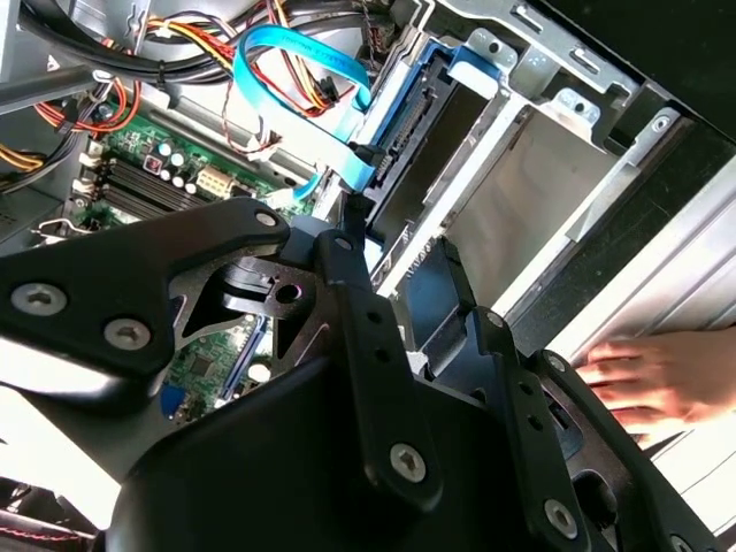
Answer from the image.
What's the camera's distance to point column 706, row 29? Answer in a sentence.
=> Relative to the camera, point column 706, row 29 sits at a depth of 5.0 in.
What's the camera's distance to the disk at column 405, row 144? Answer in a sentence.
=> Relative to the camera, the disk at column 405, row 144 sits at a depth of 6.5 in.
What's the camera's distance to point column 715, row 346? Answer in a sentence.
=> Relative to the camera, point column 715, row 346 sits at a depth of 14.9 in.
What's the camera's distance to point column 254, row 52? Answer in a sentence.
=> Relative to the camera, point column 254, row 52 sits at a depth of 9.1 in.
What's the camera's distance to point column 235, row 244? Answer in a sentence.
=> Relative to the camera, point column 235, row 244 sits at a depth of 3.8 in.
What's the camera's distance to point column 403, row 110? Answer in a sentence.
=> Relative to the camera, point column 403, row 110 sits at a depth of 6.4 in.
